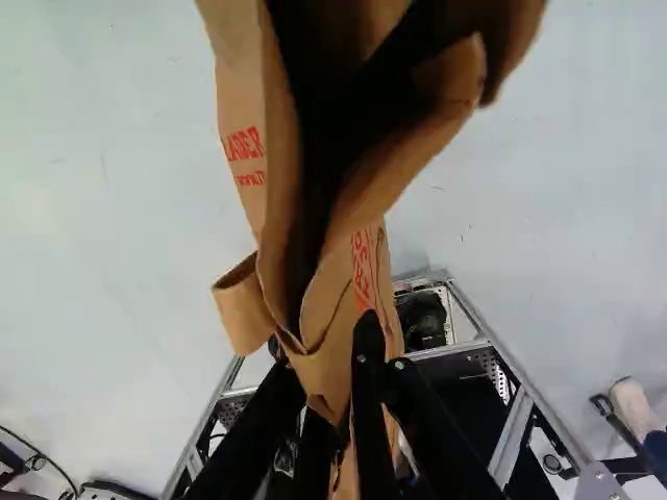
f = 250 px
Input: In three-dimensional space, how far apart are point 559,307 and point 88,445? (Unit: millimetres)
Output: Just about 2049 mm.
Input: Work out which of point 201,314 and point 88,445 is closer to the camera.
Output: Point 201,314 is closest.
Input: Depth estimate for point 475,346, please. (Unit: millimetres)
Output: It's roughly 417 mm from the lens.
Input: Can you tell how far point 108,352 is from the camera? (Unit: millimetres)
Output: The camera is 873 mm from point 108,352.
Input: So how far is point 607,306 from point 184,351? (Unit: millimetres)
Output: Approximately 1398 mm.
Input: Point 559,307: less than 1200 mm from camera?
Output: yes
